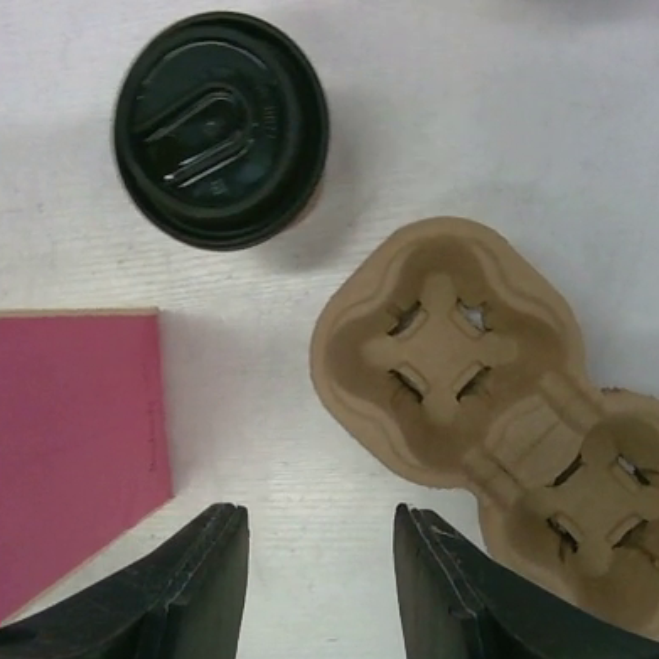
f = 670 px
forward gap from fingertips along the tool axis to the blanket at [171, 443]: not in frame
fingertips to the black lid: 6 inches
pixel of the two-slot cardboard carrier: [526, 439]
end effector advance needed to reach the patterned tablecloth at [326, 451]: no patterned tablecloth in this image
